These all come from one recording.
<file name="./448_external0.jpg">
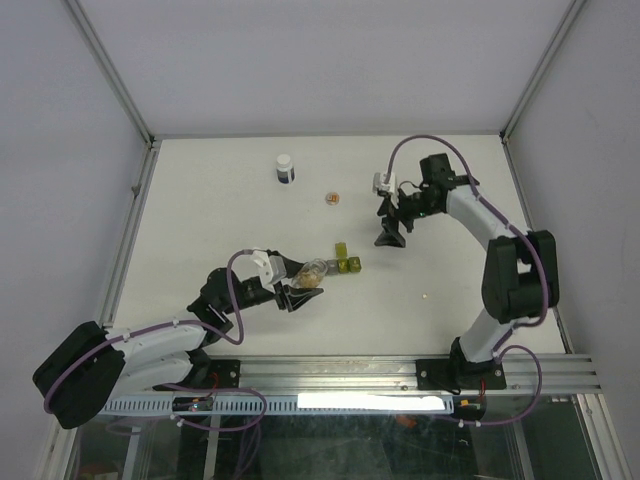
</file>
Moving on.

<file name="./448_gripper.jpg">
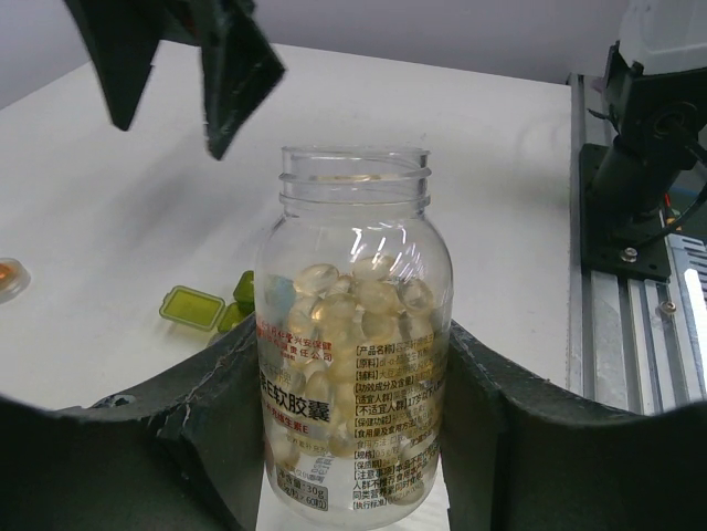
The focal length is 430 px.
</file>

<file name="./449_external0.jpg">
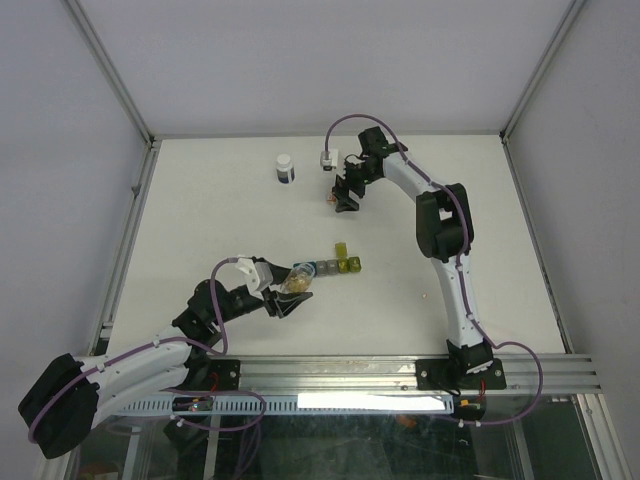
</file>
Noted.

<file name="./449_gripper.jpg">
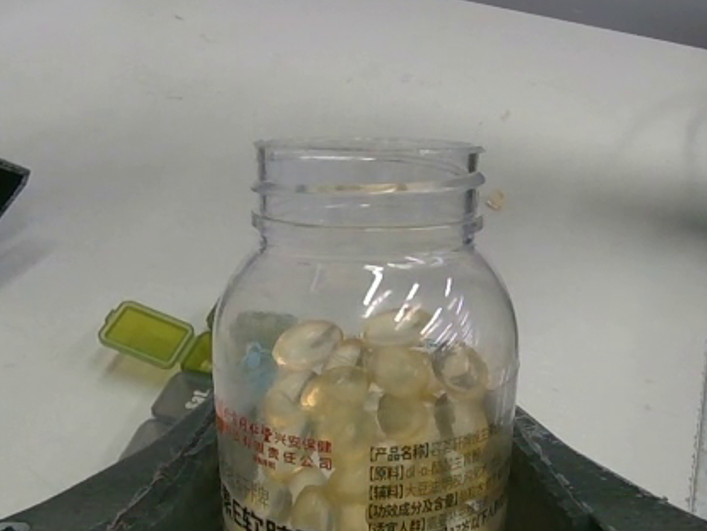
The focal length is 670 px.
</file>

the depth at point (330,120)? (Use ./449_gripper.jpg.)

20.8 in.

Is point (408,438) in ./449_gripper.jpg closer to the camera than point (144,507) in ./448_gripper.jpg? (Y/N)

N.

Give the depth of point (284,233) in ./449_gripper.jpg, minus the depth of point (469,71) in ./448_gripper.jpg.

-21.3 in.

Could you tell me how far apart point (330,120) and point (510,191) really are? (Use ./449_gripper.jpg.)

6.1 in.

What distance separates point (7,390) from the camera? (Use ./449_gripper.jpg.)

13.1 in.

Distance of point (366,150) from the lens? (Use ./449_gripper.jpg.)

3.7 in.

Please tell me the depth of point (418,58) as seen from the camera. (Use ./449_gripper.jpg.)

23.8 in.

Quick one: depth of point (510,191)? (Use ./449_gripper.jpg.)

18.2 in.

